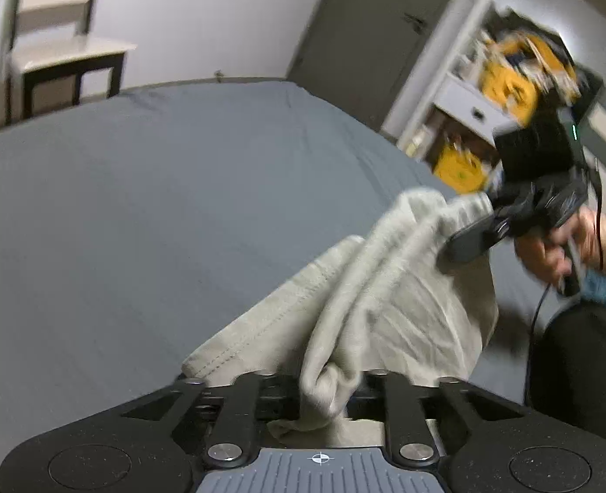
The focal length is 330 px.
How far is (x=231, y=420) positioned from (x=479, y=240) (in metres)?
0.169

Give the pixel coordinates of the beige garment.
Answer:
(390,299)

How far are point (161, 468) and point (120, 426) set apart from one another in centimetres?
1.9

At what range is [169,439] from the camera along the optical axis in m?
0.060

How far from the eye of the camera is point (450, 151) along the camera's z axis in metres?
1.916

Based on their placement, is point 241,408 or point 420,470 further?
point 241,408

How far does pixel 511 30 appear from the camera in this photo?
1.516 m

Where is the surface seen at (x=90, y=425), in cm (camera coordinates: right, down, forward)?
(-5.3, 4.2, 5.9)

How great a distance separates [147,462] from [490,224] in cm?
20.4

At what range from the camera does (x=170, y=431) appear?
0.063 meters

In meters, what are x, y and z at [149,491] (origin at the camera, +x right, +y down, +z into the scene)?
(-0.030, 0.045, 0.043)

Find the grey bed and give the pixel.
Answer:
(154, 202)

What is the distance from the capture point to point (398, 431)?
65 mm

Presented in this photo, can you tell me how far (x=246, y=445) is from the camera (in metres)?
0.062

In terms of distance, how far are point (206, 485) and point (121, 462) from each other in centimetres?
1.9

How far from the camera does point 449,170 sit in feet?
6.394

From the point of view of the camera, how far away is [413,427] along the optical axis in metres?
0.067

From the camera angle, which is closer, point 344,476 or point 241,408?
point 344,476
